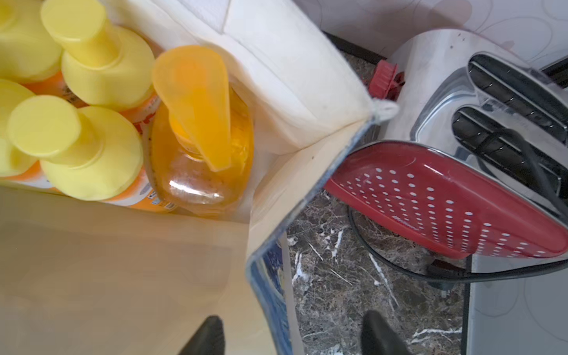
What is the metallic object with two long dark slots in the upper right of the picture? It is a toaster.
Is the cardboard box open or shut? The cardboard box is open.
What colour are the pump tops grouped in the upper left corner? Pale yellow
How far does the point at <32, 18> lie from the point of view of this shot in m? ~0.155 meters
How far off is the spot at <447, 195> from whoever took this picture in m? ~0.248 meters
